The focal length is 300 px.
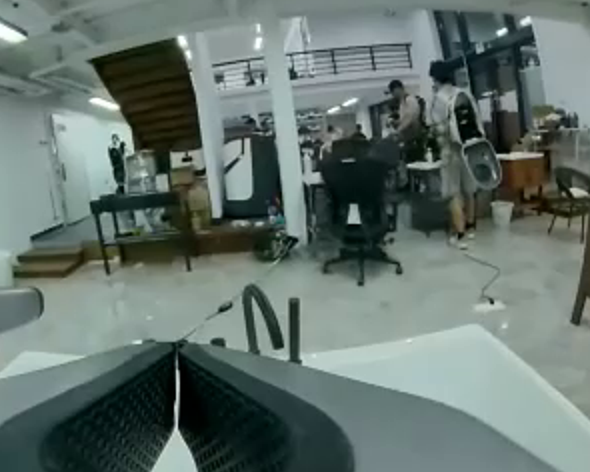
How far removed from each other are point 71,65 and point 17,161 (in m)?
1.463

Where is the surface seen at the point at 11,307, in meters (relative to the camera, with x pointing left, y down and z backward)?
(0.165, 0.052, -0.130)

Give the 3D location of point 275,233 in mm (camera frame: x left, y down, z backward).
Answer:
(190, -27, -3022)

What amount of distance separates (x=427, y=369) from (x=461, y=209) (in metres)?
2.731

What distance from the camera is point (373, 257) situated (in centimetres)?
273.6

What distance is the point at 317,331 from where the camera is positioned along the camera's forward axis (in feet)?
6.238

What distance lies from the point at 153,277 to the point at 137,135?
259.9cm

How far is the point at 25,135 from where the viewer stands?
9.005 ft

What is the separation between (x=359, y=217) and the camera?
92.76 inches

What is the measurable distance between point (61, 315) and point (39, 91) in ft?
9.574

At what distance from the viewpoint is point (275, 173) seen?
11.535 ft

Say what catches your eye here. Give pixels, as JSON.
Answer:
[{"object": "faucet", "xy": [261, 317]}]

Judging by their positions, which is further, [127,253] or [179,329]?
[127,253]

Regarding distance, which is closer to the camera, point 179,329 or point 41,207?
point 179,329

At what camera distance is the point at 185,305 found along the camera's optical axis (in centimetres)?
220.4

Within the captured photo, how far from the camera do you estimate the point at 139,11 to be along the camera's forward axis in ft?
7.335

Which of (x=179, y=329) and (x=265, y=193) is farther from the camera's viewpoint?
(x=265, y=193)

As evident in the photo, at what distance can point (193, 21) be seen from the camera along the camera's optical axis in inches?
100.65
